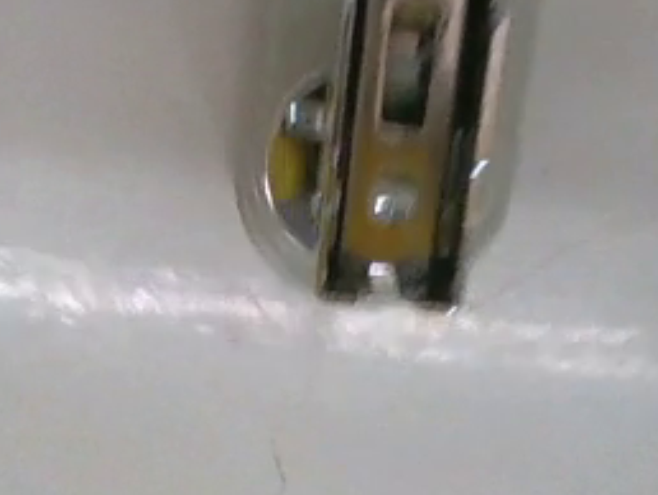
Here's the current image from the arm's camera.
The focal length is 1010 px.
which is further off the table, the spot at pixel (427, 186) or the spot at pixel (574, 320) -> the spot at pixel (427, 186)
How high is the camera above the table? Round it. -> approx. 13 centimeters
